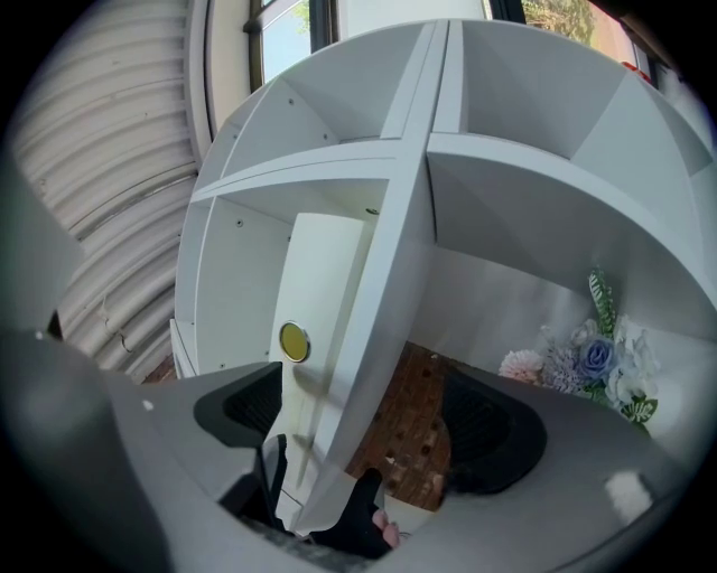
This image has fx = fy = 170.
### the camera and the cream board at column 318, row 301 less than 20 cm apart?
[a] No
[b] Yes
[b]

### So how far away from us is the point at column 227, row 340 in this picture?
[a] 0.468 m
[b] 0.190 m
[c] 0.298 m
[c]

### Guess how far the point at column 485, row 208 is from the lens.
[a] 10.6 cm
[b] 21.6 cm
[a]

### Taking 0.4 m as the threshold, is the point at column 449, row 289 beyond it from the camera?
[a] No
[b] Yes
[b]

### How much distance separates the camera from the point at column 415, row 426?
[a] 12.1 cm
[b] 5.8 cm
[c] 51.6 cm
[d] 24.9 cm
[c]

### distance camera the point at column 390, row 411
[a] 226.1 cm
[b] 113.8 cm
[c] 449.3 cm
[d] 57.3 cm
[d]

